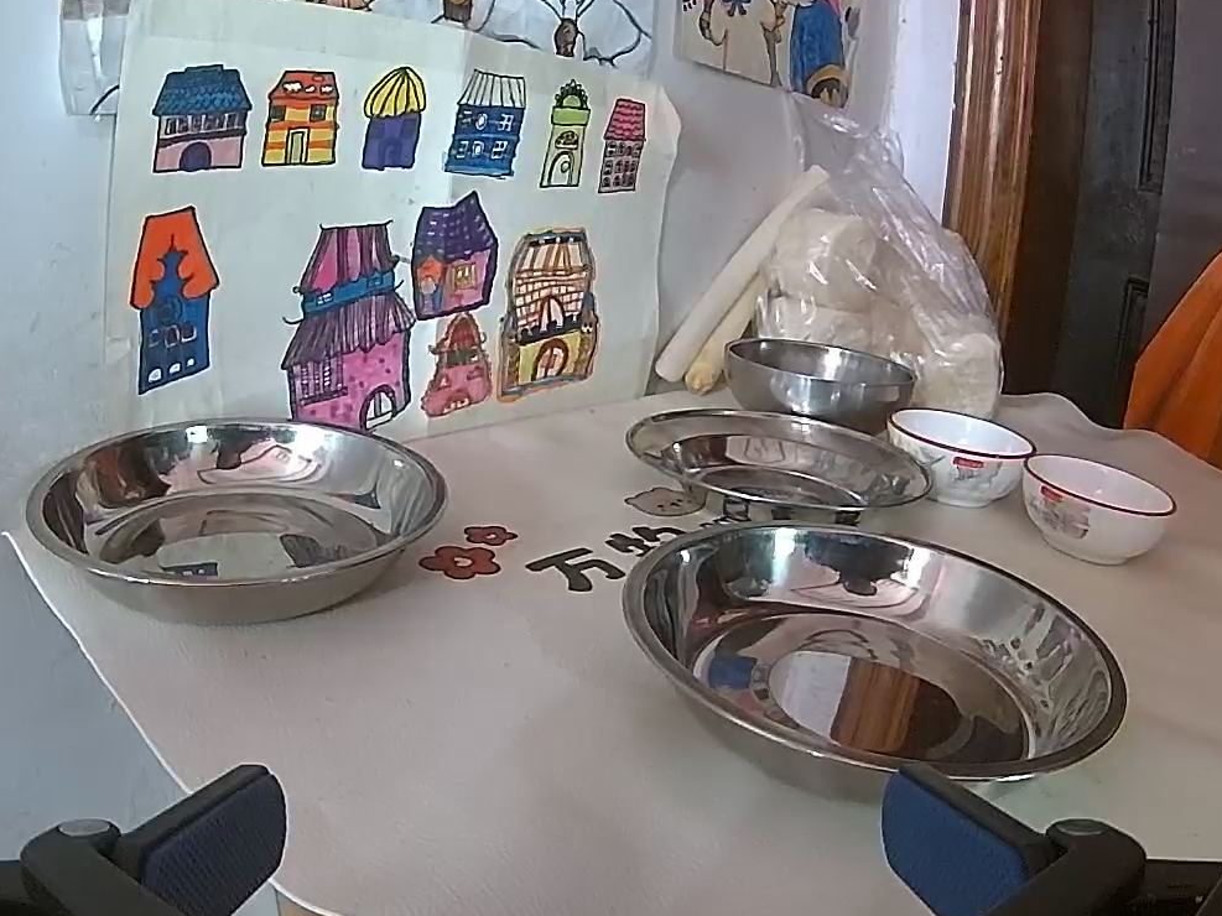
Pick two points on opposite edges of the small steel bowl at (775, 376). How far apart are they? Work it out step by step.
True span ≈ 11.6 cm
Edges: (727, 365), (909, 400)
Apparent span = sqrt((909 - 727)^2 + (400 - 365)^2) = 185 px
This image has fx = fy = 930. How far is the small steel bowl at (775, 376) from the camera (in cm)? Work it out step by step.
Depth = focal length * true span / apparent span = 930 * 11.6 / 185 = 58.3 cm
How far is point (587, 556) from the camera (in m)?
0.387
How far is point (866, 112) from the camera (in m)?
0.760
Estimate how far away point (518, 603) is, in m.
0.342
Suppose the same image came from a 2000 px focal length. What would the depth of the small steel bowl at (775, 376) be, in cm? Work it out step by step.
Depth = focal length * true span / apparent span = 2000 * 11.6 / 185 = 125.4 cm
